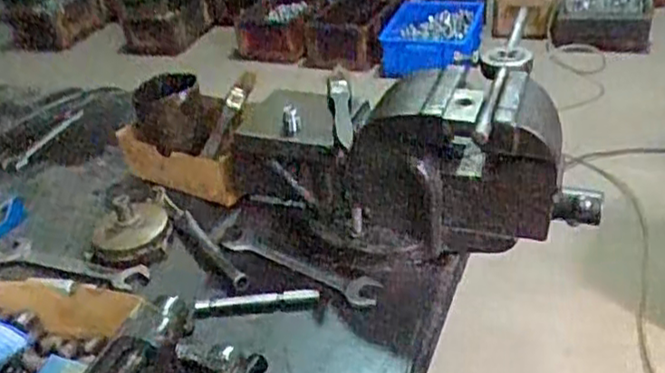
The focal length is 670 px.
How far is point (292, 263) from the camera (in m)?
0.620
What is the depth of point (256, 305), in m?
0.574
